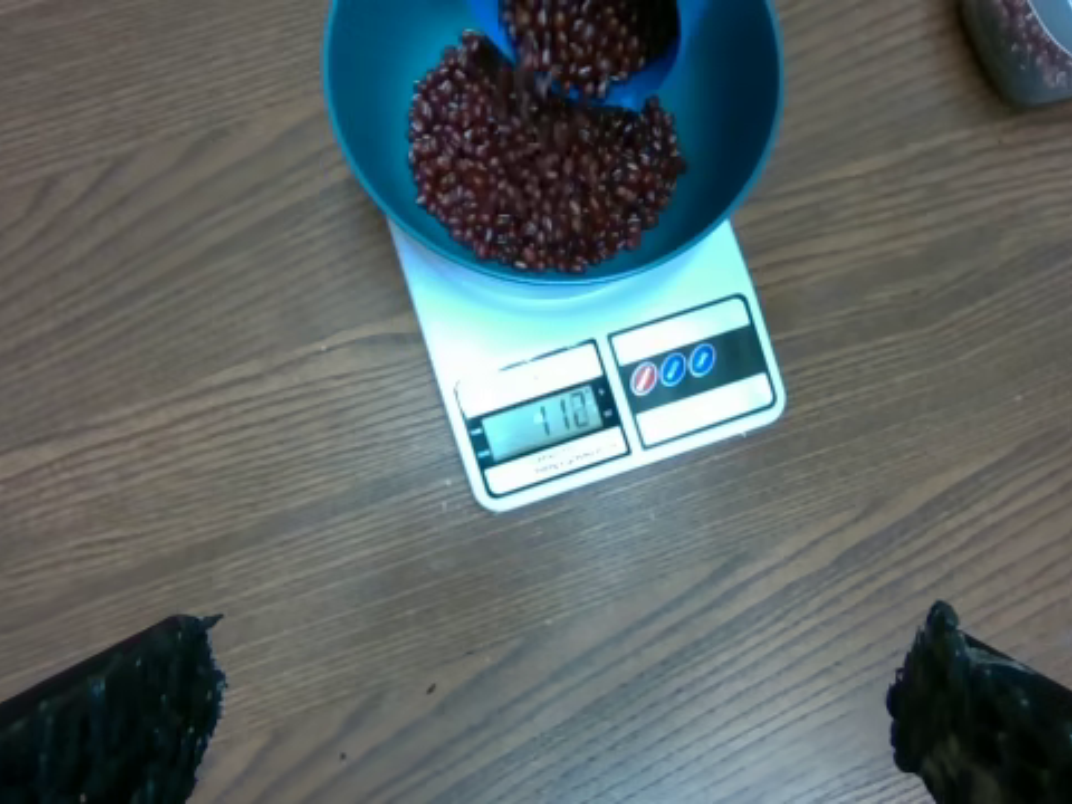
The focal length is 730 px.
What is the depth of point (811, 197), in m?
0.370
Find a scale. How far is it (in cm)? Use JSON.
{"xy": [592, 383], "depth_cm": 33.3}
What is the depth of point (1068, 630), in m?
0.352
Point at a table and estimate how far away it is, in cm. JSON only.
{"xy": [190, 336], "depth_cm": 34.4}
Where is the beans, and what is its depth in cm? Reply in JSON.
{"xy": [534, 166], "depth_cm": 30.8}
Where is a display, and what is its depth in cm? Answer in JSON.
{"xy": [552, 418], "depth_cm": 33.1}
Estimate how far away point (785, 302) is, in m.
0.363
